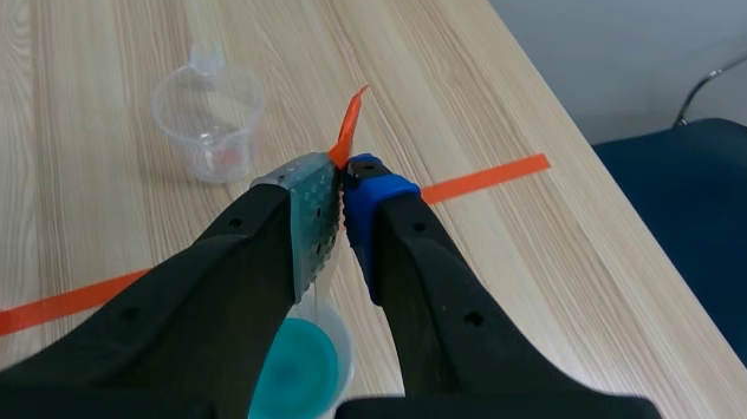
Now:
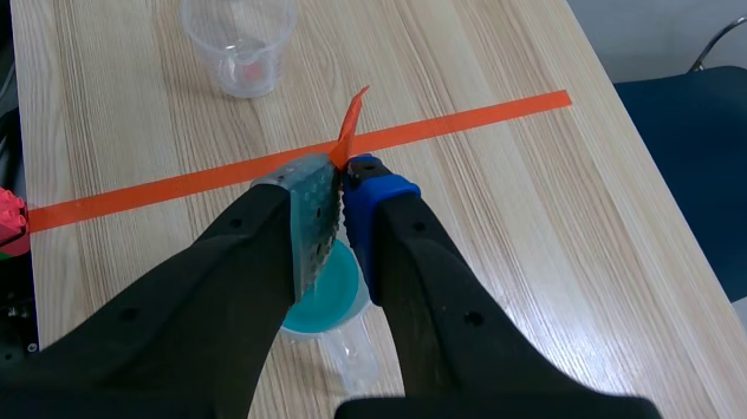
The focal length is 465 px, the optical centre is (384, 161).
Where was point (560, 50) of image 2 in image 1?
[534, 115]
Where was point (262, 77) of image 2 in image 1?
[235, 162]
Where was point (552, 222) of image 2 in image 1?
[542, 290]
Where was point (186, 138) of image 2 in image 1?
[160, 228]
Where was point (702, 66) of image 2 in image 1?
[685, 120]
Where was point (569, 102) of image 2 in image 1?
[547, 165]
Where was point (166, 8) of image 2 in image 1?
[144, 102]
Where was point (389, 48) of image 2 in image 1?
[363, 126]
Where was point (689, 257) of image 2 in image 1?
[693, 318]
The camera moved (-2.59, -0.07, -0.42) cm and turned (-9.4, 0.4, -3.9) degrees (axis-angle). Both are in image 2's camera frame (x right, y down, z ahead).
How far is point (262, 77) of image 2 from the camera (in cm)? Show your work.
In image 1: (235, 162)
Lens distortion: small
With the camera's turn undone = (235, 162) rotated by (9.4, -0.4, 3.9) degrees = (232, 75)
Disparity in x = 232 − 262 = -30 px
Pixels from centre = 232 − 384 = -152 px
Depth = (focal length × move right − pixels from centre × move ahead) / disparity = (465 × (-2.59) − (-152) × (-0.42)) / (-30) = (-1204.35 − 63.84) / (-30) = -1268.19 / (-30) = 42.3 cm
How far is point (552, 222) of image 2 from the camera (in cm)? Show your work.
In image 1: (542, 290)
Lens distortion: small
With the camera's turn undone = (542, 290) rotated by (9.4, -0.4, 3.9) degrees = (527, 220)
Disparity in x = 527 − 552 = -25 px
Pixels from centre = 527 − 384 = 143 px
Depth = (focal length × move right − pixels from centre × move ahead) / disparity = (465 × (-2.59) − 143 × (-0.42)) / (-25) = (-1204.35 − (-60.06)) / (-25) = -1144.29 / (-25) = 45.8 cm
